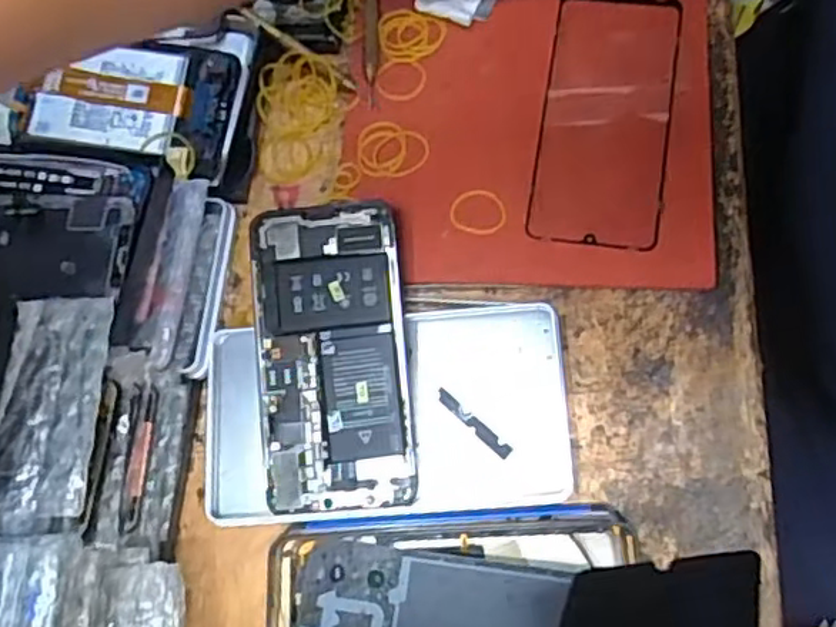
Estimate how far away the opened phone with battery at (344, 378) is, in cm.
41.2
